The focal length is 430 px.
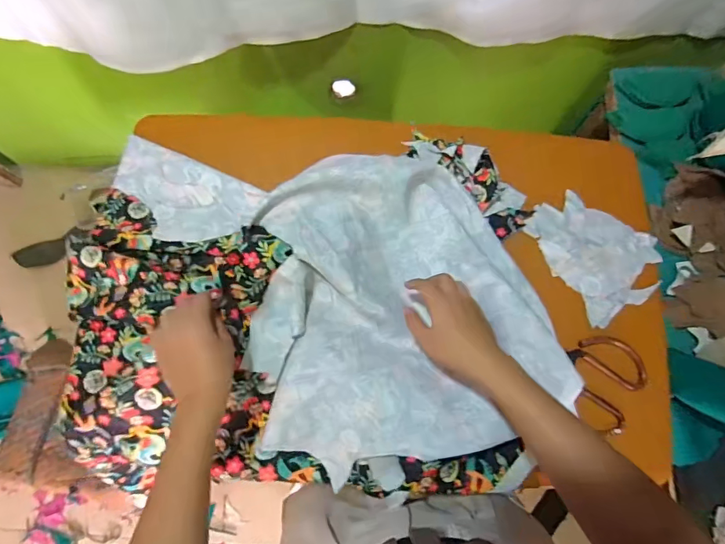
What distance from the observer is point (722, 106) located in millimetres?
720

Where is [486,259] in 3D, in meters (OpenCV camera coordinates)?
(0.159, -0.016, 0.556)

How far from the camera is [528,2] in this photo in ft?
2.344

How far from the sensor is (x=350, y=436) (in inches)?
19.53

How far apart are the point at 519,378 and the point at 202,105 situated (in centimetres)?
92.4

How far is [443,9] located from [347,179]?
1.440 ft

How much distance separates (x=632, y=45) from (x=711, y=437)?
68.3 cm

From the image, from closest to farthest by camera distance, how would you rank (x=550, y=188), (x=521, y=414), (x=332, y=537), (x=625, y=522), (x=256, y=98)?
(x=625, y=522) < (x=521, y=414) < (x=332, y=537) < (x=550, y=188) < (x=256, y=98)

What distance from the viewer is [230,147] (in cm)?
91.3

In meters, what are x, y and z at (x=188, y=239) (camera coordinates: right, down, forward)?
(-0.230, -0.042, 0.573)

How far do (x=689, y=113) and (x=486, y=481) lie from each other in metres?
0.699

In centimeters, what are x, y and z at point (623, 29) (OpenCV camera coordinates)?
(43.5, -40.4, 72.5)

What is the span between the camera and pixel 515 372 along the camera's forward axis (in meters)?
0.409

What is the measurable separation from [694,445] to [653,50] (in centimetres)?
69.3

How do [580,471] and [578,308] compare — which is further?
[578,308]

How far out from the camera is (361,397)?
19.41 inches

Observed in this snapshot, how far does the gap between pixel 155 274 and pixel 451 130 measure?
63.8 centimetres

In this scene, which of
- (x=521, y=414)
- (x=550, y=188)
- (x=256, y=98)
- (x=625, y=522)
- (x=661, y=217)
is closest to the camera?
(x=625, y=522)

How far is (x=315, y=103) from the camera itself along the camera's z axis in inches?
38.56

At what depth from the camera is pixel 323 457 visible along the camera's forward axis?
1.681 feet

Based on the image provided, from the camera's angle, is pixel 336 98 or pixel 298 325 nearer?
pixel 298 325

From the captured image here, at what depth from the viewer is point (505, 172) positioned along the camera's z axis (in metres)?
0.886
